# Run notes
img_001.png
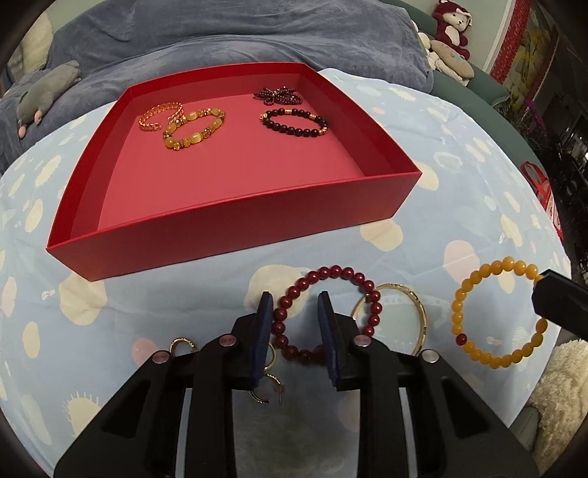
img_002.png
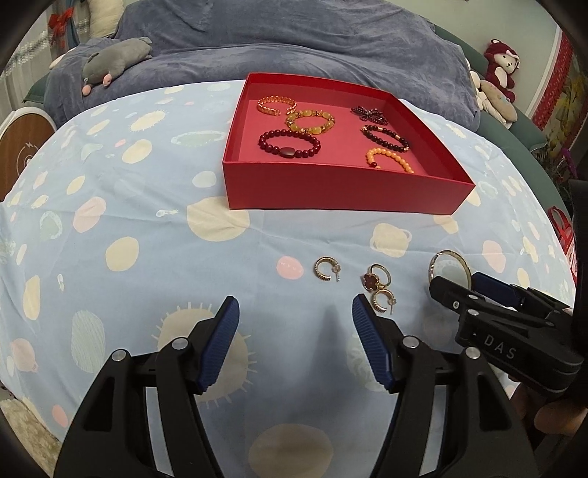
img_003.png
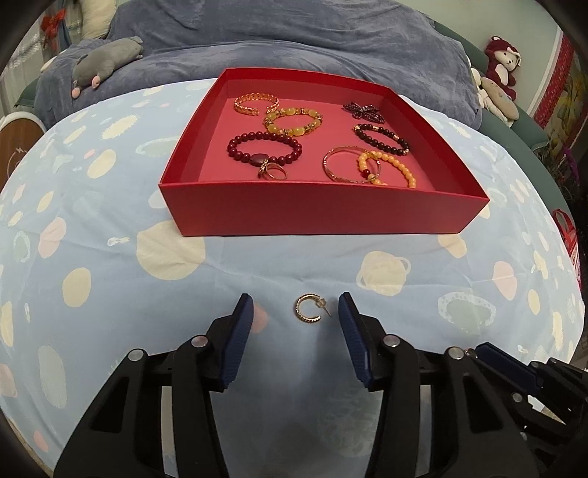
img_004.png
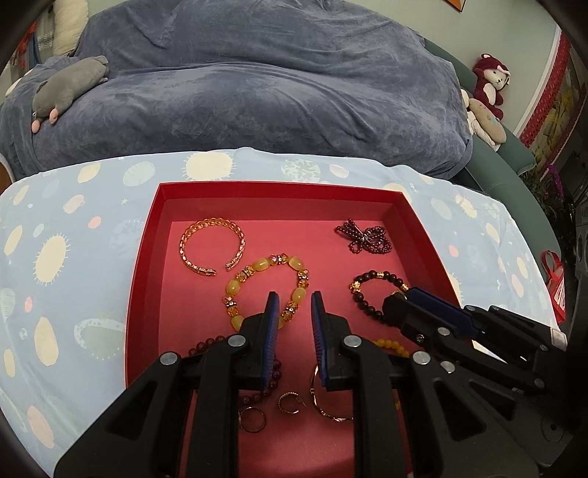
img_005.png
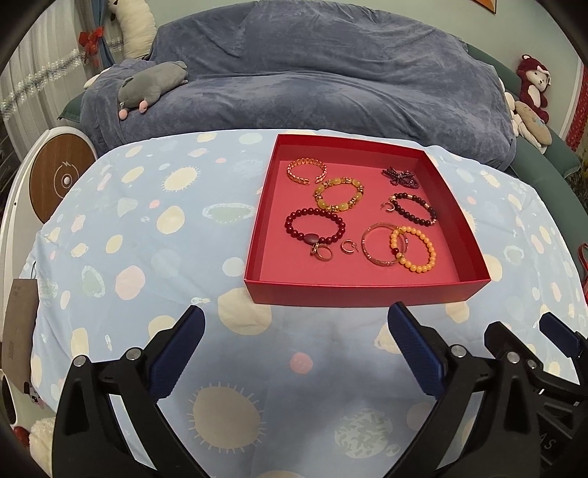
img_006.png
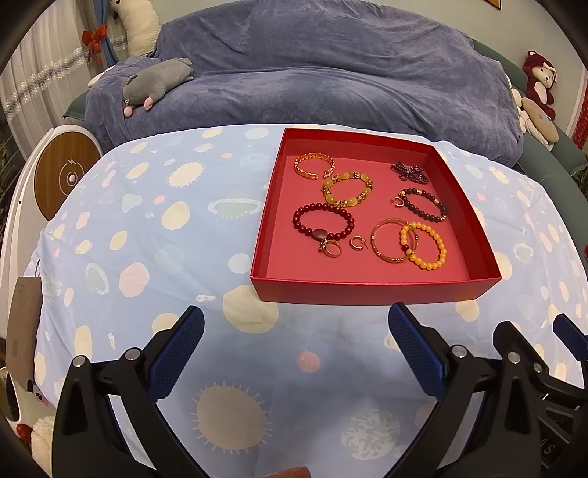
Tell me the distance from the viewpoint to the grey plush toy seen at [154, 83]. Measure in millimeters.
704
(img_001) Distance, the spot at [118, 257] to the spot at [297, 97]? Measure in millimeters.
270
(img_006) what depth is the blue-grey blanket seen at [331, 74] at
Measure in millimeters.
801
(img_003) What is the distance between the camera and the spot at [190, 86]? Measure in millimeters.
302
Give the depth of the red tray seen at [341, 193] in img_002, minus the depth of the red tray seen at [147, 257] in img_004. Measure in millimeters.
40
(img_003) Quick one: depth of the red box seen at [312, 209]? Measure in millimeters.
131
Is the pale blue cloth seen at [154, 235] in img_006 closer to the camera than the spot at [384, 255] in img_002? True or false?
false
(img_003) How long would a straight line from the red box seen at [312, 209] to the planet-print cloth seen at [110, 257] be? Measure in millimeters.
148
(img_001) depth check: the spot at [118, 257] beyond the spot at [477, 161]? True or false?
false
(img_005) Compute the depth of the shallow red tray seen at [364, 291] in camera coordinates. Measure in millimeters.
172
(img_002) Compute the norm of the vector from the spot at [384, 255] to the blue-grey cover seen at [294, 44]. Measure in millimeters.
1201
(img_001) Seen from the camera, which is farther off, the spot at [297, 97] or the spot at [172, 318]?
spot at [297, 97]
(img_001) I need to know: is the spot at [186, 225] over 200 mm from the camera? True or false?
false
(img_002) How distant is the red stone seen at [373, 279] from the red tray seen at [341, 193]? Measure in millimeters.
72
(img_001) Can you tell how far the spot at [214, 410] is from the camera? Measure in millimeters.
46
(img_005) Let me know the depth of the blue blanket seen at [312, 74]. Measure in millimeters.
874
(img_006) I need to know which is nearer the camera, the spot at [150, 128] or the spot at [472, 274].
spot at [472, 274]
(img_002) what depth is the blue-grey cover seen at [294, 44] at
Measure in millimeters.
832
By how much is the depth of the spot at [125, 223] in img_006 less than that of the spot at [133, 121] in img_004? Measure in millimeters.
224
